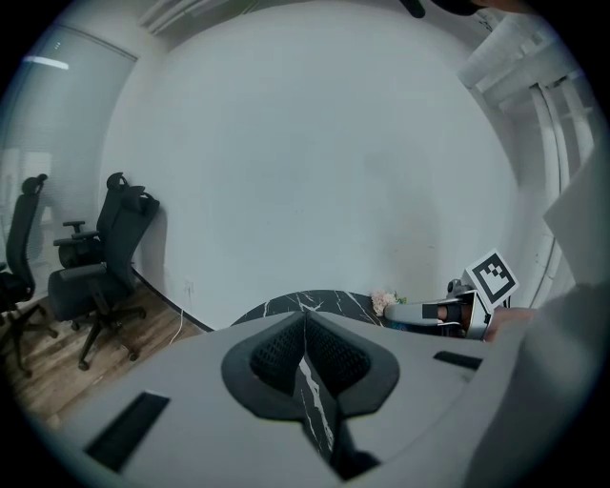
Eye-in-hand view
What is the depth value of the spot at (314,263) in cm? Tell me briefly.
About 63.2 cm.
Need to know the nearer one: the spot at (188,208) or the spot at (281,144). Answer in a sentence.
The spot at (281,144) is closer.
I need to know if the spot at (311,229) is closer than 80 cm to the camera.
yes
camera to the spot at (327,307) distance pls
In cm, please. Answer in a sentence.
I'd say 52.7 cm.
